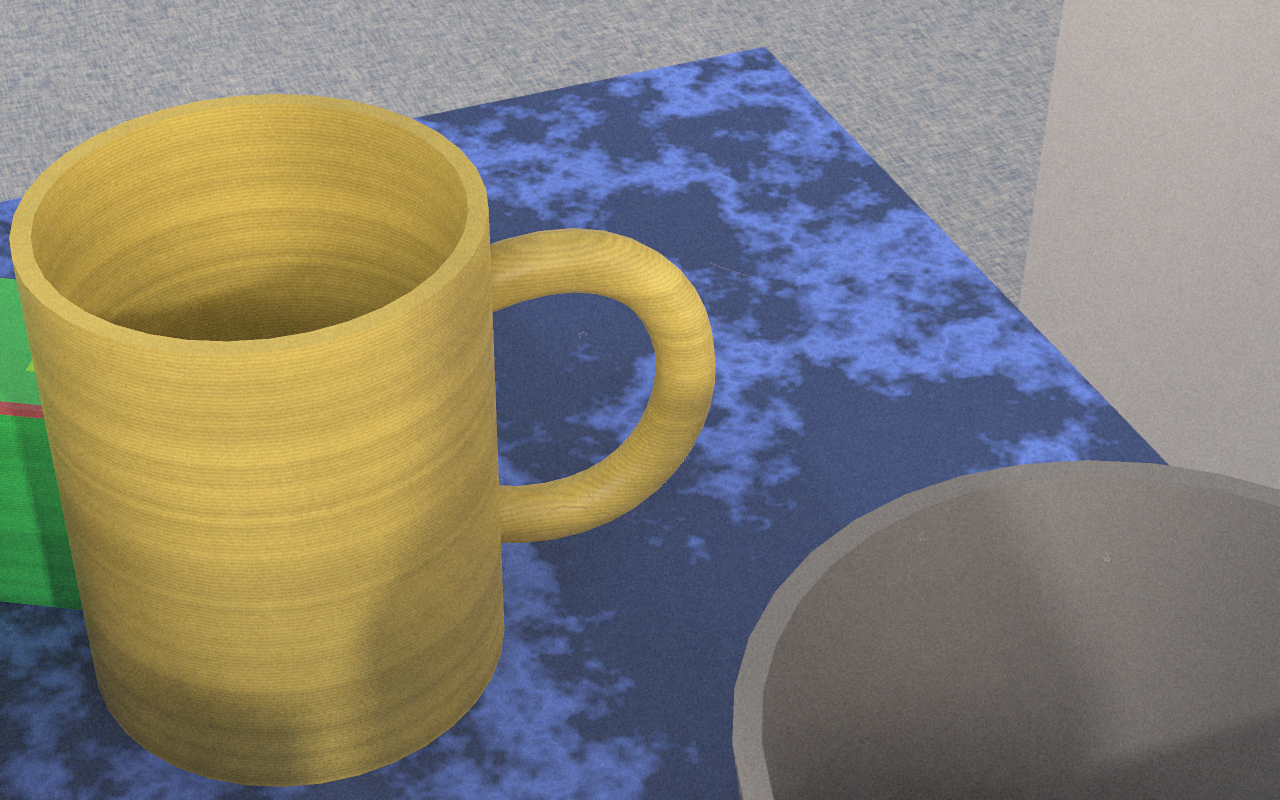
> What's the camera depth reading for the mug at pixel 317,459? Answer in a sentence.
The mug at pixel 317,459 sits 30.6 centimeters from the camera.
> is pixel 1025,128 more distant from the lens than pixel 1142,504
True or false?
True.
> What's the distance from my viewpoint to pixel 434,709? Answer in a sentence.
From the lens, pixel 434,709 is about 34.9 centimeters away.
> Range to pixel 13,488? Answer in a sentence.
Measured from the camera, pixel 13,488 is 35.9 centimeters away.
